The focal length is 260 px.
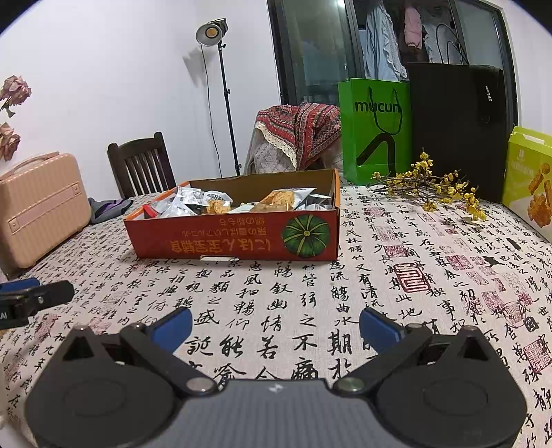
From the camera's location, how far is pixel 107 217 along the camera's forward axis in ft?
2.091

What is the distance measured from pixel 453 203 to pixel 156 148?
4.321 ft

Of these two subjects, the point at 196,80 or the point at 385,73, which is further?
the point at 385,73

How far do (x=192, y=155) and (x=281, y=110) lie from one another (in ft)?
2.429

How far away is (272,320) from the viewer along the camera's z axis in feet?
0.796

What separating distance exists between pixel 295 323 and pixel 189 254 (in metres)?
0.205

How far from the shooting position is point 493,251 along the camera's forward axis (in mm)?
284

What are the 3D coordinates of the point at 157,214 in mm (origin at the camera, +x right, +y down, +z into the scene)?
(-198, -57, 391)

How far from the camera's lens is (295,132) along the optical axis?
44.87 inches

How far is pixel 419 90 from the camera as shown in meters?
0.464

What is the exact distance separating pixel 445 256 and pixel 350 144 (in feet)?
1.326

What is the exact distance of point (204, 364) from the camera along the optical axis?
0.201 m

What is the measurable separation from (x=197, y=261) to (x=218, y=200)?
0.139 metres

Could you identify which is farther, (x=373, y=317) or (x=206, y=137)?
(x=206, y=137)

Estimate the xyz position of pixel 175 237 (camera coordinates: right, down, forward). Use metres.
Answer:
(-0.147, -0.016, 0.351)

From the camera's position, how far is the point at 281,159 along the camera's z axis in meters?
1.156

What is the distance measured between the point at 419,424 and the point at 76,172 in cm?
83.2

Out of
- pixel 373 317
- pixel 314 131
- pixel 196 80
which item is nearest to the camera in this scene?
pixel 373 317

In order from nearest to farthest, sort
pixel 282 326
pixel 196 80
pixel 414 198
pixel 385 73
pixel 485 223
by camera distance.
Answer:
pixel 282 326 < pixel 485 223 < pixel 414 198 < pixel 196 80 < pixel 385 73

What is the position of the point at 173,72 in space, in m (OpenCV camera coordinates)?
(-0.677, -1.145, 1.277)

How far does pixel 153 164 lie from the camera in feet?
3.778

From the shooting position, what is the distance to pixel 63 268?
1.303 feet

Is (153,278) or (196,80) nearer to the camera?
(153,278)
